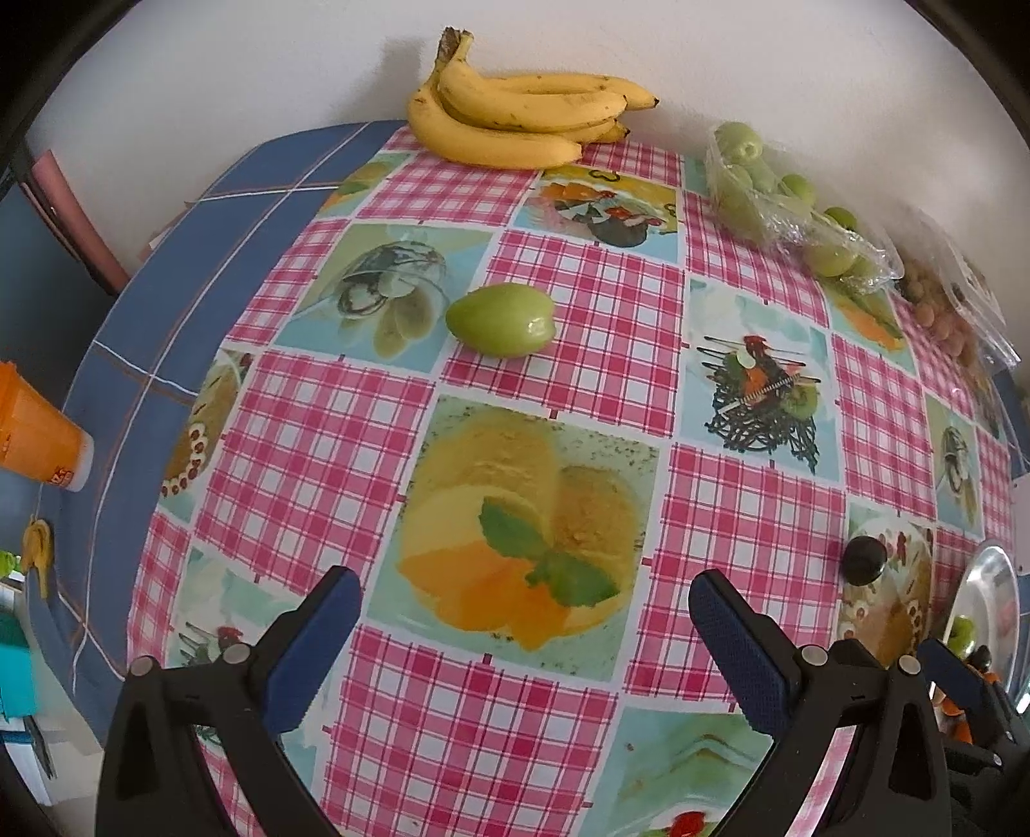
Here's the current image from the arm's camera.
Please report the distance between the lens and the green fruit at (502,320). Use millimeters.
It's 176 millimeters away.
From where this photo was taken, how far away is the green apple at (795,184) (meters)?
It's 0.23 meters away.
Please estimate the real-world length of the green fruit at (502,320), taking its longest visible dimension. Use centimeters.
close to 5 centimeters
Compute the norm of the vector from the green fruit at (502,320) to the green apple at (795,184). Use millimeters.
322 millimeters
